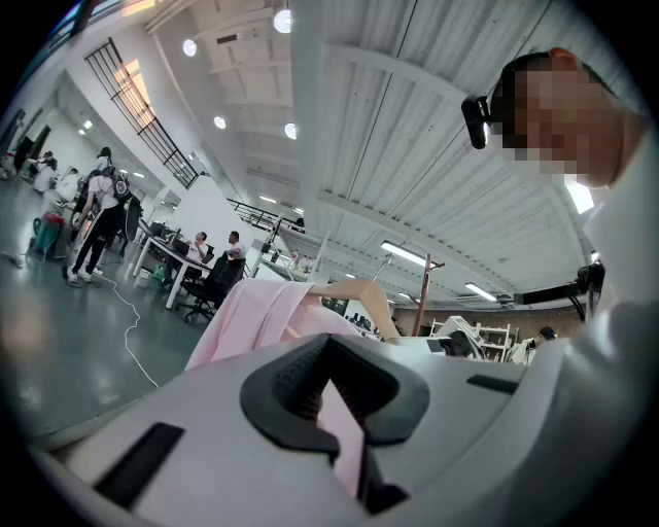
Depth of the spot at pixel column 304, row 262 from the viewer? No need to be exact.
167 cm.
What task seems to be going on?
Handling a pink cloth or garment
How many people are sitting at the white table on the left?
Two people are sitting at the white table.
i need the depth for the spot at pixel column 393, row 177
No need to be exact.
171 cm.
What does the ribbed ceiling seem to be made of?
Painted metal sheets
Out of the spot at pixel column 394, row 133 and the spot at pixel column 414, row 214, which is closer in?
The spot at pixel column 394, row 133.
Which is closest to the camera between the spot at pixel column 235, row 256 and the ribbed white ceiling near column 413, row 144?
The ribbed white ceiling near column 413, row 144.
